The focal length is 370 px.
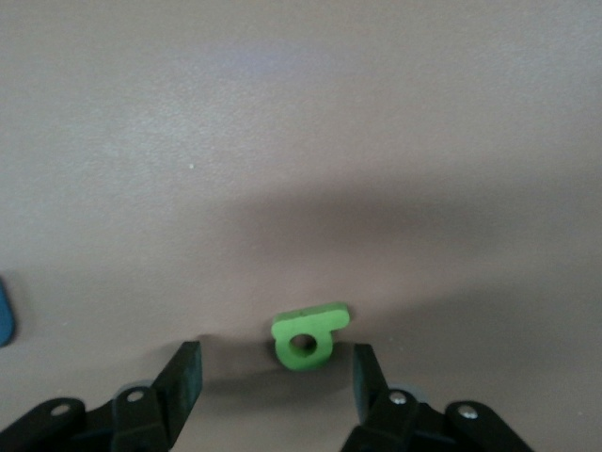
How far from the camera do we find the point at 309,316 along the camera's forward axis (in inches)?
5.86

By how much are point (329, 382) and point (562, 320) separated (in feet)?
0.34

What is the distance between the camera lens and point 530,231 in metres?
0.15

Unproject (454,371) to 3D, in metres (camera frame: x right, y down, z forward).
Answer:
(0.067, 0.064, 0.160)

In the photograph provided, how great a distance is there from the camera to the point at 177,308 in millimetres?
157

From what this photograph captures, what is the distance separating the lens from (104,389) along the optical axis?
6.38 inches

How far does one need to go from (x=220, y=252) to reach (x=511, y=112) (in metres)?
0.13

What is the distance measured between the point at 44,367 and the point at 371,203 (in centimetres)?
16.1

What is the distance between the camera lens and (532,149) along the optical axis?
147 mm

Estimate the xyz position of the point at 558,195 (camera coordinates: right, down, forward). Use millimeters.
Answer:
(105, -13, 149)

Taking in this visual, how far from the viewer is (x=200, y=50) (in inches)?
5.62

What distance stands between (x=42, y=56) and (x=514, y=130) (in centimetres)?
19.1

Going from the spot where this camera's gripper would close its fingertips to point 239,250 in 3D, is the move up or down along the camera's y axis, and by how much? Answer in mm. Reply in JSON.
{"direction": "up", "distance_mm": 50}

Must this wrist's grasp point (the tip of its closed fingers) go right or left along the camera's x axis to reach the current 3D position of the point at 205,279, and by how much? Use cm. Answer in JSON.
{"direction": "left", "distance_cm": 3.1}

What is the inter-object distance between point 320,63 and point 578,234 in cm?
12.8

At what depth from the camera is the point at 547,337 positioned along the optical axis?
157mm

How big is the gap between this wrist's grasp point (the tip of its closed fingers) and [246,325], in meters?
0.02

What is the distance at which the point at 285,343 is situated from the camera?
150mm

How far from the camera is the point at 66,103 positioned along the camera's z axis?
0.15m

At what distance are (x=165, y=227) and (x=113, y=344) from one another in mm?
58

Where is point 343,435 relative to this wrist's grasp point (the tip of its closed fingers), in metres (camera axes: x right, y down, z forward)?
(0.029, 0.035, 0.000)

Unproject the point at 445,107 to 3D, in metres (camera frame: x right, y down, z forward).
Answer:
(0.057, -0.048, 0.145)
